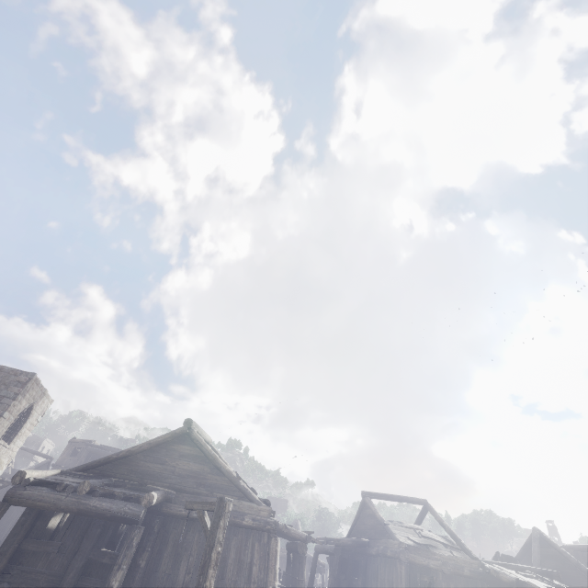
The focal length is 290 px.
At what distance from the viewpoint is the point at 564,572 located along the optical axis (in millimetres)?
20594

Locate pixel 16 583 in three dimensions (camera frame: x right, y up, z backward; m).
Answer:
(-9.40, -9.81, -9.95)

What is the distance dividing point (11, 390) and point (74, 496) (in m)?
17.8

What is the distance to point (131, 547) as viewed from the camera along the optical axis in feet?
30.9

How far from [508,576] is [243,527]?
14850 mm

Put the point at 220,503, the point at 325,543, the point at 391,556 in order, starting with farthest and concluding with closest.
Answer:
the point at 325,543, the point at 391,556, the point at 220,503

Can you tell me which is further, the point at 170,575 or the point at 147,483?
the point at 147,483

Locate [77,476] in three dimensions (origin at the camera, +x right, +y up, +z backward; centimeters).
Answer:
(-894, -754, -1215)

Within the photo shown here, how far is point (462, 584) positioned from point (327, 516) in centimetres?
6977

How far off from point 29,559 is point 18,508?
2840 centimetres

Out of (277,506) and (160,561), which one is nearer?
(160,561)

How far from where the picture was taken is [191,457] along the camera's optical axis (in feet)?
43.3

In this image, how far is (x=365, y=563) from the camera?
19.5 m

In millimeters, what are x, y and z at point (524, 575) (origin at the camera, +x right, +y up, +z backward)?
(12501, -15295, -15969)

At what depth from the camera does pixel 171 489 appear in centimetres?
1248

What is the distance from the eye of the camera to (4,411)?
2089 cm

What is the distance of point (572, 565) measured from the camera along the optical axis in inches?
798

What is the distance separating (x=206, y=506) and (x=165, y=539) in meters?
6.15

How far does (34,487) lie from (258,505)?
26.7 ft

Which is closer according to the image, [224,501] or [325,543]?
[224,501]

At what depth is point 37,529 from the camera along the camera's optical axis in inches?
428

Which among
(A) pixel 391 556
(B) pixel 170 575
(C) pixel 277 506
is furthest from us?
(C) pixel 277 506

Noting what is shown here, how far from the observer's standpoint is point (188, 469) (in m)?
12.9
